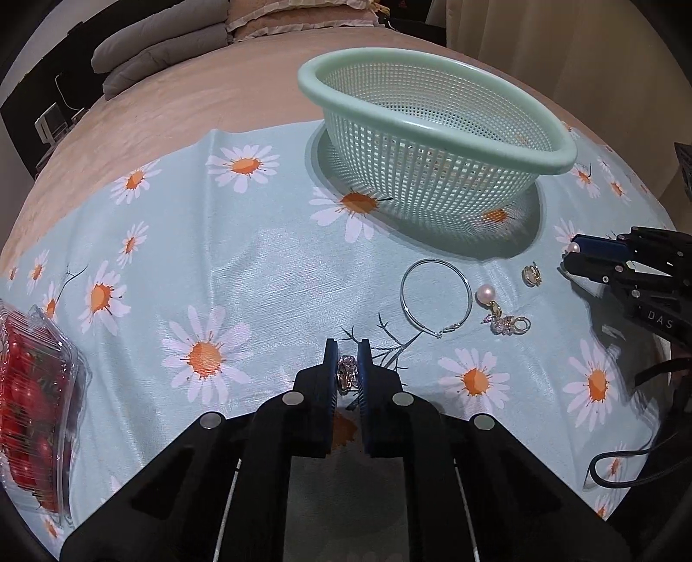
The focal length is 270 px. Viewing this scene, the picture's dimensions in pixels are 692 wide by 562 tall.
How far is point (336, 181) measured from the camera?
6.96 inches

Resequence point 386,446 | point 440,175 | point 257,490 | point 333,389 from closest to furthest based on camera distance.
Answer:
point 257,490
point 386,446
point 333,389
point 440,175

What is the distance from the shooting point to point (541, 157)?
9.1cm

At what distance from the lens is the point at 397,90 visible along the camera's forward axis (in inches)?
8.64

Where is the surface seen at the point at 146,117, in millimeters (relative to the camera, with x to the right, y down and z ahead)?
(-339, -280, 292)

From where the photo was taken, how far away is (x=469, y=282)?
0.481 feet

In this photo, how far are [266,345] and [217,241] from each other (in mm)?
73

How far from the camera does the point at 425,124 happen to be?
94 millimetres

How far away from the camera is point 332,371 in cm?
9.7

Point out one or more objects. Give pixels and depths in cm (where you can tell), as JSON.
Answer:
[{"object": "cloth", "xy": [242, 276], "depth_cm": 14.0}, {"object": "gold earring", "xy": [531, 275], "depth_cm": 15.1}, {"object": "pearl drop earring", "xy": [497, 313], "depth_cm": 13.6}, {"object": "black cable", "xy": [612, 484]}, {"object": "silver hoop", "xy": [434, 298]}, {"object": "small sparkly crystal earring", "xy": [346, 373], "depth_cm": 11.9}]

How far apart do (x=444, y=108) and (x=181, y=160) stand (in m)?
0.266

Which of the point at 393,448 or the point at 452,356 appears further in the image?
the point at 452,356

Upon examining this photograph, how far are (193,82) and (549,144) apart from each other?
60.4 centimetres

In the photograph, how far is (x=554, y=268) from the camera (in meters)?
0.155

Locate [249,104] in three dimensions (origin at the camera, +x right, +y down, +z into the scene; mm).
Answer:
(-115, -214, 255)

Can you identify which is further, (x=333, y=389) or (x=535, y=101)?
(x=535, y=101)

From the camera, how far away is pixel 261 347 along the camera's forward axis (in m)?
0.124

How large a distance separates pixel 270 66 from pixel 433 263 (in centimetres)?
48.4
